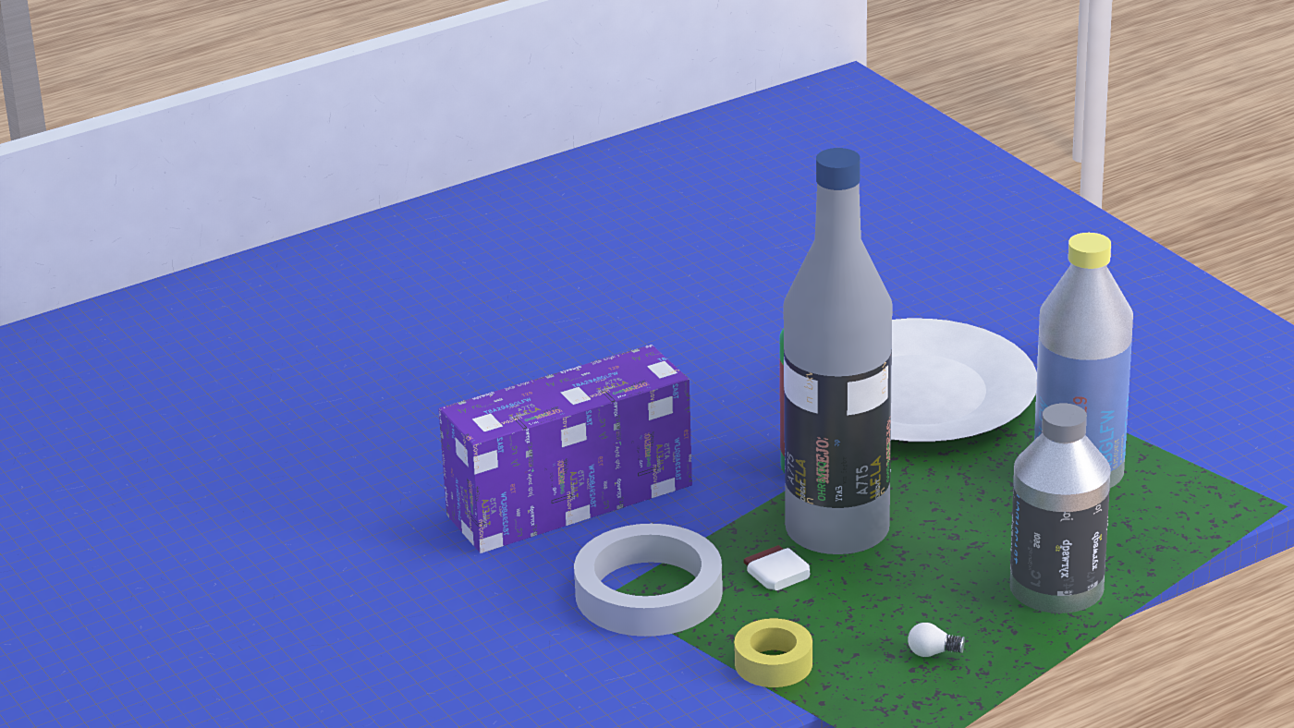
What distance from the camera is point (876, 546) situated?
7.360 feet

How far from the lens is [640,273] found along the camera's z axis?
2598 millimetres

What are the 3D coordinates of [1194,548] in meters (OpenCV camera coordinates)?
(0.393, 0.132, 2.229)

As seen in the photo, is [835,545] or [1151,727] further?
[1151,727]

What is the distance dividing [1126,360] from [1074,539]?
0.583 feet

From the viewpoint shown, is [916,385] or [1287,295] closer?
[916,385]

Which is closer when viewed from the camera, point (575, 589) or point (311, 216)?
point (575, 589)

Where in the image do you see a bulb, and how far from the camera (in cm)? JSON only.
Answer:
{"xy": [933, 640], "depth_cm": 211.4}

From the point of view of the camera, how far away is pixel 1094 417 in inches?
88.96

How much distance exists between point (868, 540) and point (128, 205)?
725mm

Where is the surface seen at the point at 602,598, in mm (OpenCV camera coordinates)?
(-31, 163, 2157)

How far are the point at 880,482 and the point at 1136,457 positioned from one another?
231 mm

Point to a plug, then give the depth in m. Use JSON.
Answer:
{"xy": [777, 567], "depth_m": 2.208}

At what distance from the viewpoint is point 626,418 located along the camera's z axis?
225.9cm

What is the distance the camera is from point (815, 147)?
9.141ft

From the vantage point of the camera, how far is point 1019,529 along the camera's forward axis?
7.058 ft

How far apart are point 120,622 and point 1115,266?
35.26 inches

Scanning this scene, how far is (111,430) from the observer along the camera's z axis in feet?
7.908

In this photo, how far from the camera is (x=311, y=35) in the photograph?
4.769 meters
